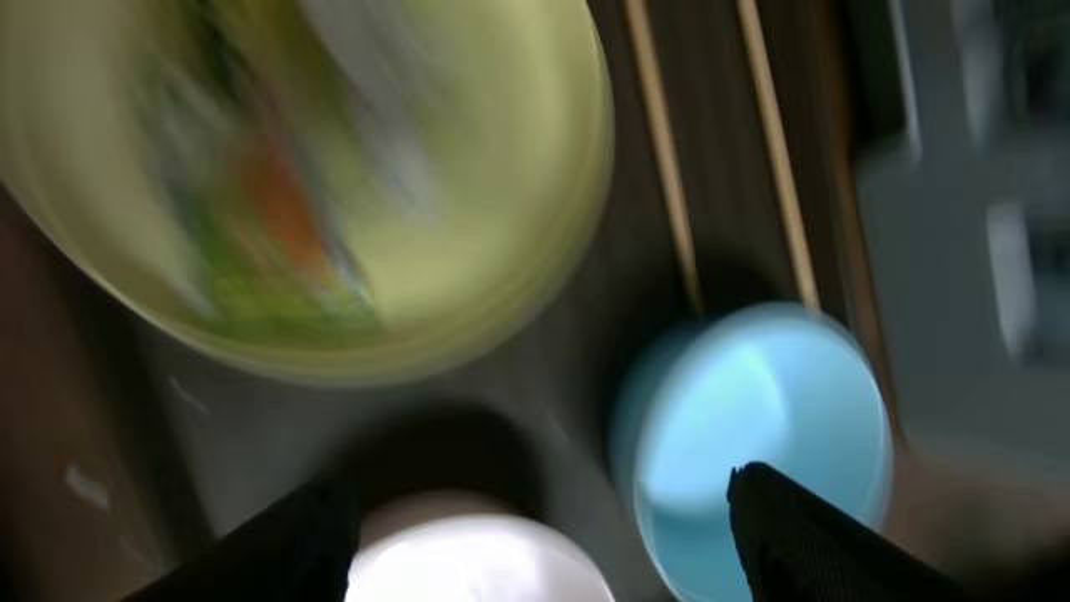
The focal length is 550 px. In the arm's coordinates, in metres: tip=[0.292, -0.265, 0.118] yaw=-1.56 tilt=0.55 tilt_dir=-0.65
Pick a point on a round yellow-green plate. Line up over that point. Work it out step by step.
Round yellow-green plate: pixel (470, 265)
Going straight down, the gripper lands at: (426, 378)
Error right in the image ≈ 0.016 m
Error up in the image ≈ 0.044 m
Image right, in the arm's axes = (cos(yaw), sin(yaw)) = (cos(-1.56), sin(-1.56)) = (0.011, -1.000)
Image up, in the arm's axes = (-sin(yaw), cos(yaw)) = (1.000, 0.011)
Move = error right × image right + error up × image up = 0.016 × (0.011, -1.000) + 0.044 × (1.000, 0.011) = (0.044, -0.016) m
Target = tip + move = (0.292, -0.265) + (0.044, -0.016) = (0.336, -0.281) m
Length of the move = √(0.044² + (-0.016)²) = 0.047 m
Lined up already (within 0.02 m)? 0.047 ≥ 0.02, so no
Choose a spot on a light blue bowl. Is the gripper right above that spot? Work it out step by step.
Light blue bowl: pixel (753, 390)
Going straight down, the gripper lands at: (426, 378)
Error right in the image ≈ 0.147 m
Error up in the image ≈ -0.012 m
Image right, in the arm's axes = (cos(yaw), sin(yaw)) = (cos(-1.56), sin(-1.56)) = (0.011, -1.000)
Image up, in the arm's axes = (-sin(yaw), cos(yaw)) = (1.000, 0.011)
Move = error right × image right + error up × image up = 0.147 × (0.011, -1.000) + (-0.012) × (1.000, 0.011) = (-0.010, -0.147) m
Target = tip + move = (0.292, -0.265) + (-0.010, -0.147) = (0.282, -0.412) m
Length of the move = √((-0.010)² + (-0.147)²) = 0.147 m
Lined up (within 0.02 m)? 0.147 ≥ 0.02, so no
